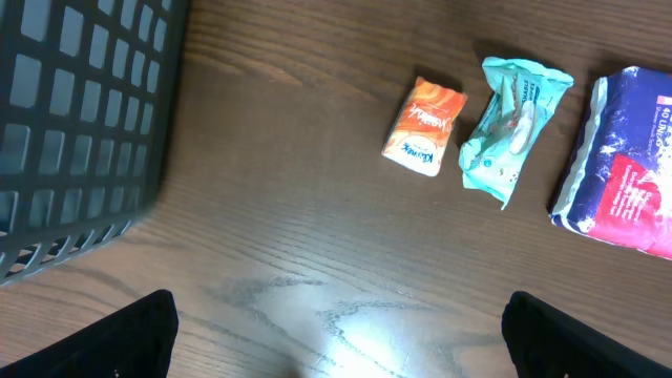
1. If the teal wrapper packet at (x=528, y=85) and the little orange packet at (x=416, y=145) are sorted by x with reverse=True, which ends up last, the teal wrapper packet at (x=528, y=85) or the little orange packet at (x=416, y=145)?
The little orange packet
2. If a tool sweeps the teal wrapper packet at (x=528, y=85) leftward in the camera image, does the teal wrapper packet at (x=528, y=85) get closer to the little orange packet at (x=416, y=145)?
Yes
